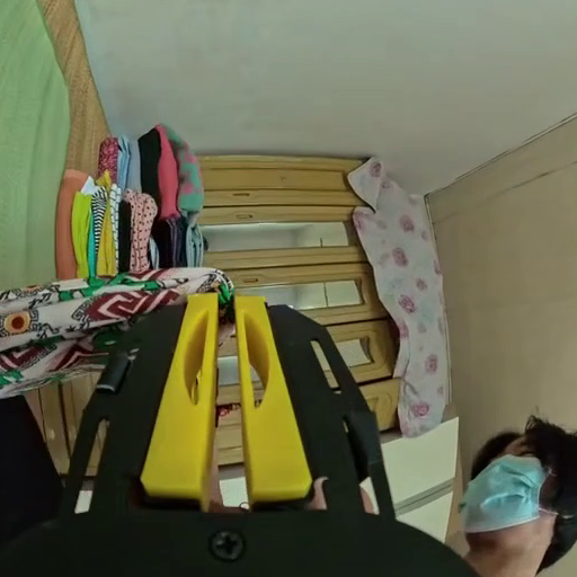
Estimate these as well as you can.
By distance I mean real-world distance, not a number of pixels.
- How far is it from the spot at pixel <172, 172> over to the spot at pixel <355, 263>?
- Around 1.537 m.
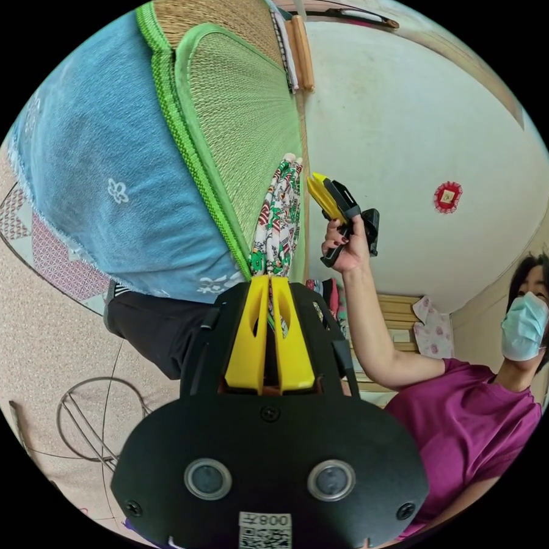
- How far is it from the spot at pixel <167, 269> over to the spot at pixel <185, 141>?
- Around 0.178 m.
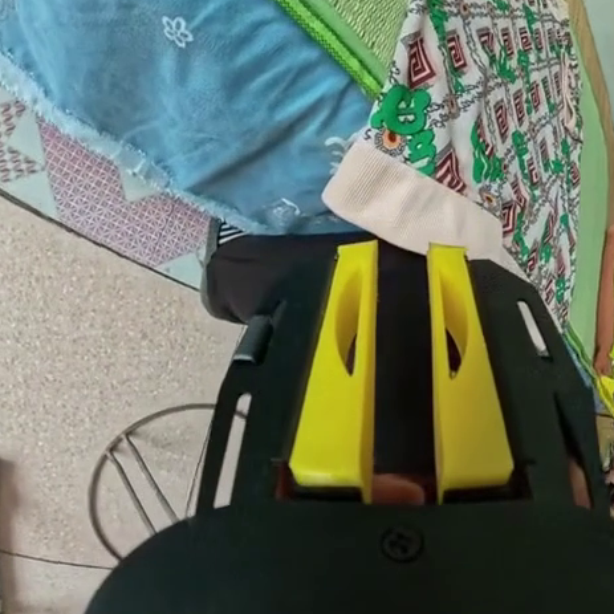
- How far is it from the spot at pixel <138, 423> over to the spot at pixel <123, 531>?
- Around 0.318 m.
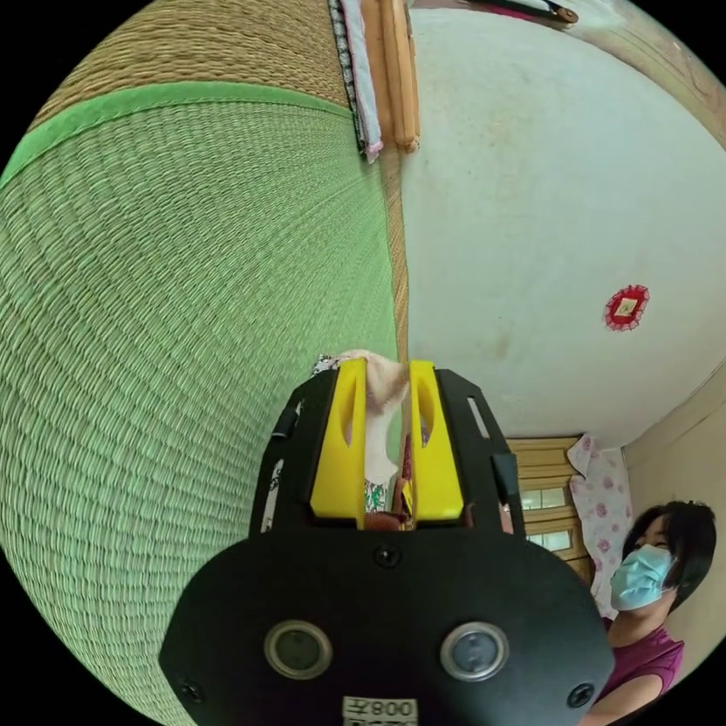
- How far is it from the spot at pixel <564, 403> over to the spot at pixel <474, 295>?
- Around 1.510 m.
